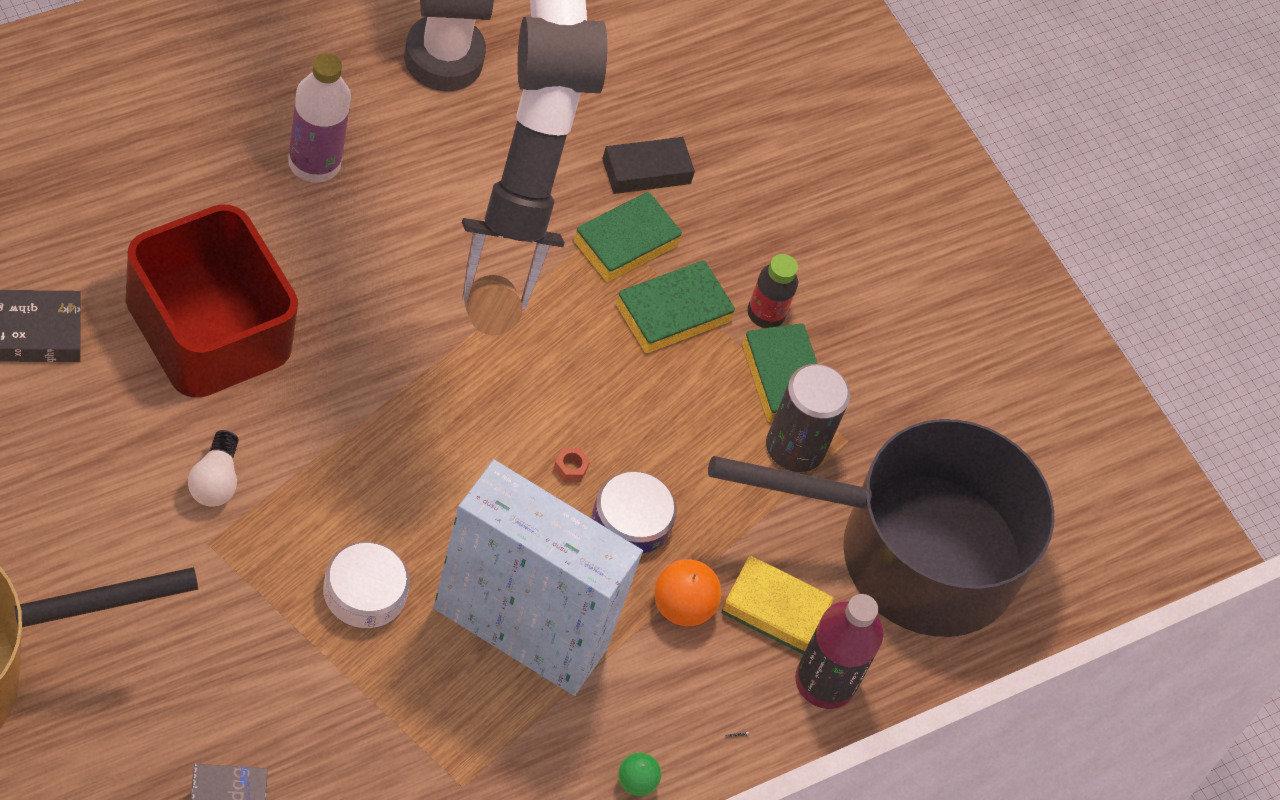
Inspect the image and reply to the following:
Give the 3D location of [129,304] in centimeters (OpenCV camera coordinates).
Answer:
(-53.8, -10.1, 311.4)

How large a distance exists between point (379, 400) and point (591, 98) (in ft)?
1.59

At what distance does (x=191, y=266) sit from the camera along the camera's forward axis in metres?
3.16

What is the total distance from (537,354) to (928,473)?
440mm

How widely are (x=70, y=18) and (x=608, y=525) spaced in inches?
33.95

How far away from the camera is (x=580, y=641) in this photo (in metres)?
2.89

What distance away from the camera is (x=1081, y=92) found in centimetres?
442.2

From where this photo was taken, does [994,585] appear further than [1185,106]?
No

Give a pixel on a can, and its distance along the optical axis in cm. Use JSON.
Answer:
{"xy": [636, 509], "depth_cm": 306.4}

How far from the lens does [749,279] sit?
3.28 meters

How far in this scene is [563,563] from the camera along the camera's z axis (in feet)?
9.22

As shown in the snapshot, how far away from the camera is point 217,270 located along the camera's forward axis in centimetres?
316.6

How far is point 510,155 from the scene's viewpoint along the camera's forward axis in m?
2.80

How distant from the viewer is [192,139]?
3253mm

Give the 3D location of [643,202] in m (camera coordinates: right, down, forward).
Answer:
(0.004, -0.219, 3.279)

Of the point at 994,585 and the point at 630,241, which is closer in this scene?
the point at 994,585

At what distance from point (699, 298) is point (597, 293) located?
0.369ft

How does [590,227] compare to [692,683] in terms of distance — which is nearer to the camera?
[692,683]

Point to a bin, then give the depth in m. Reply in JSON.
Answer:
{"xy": [210, 300], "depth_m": 3.145}
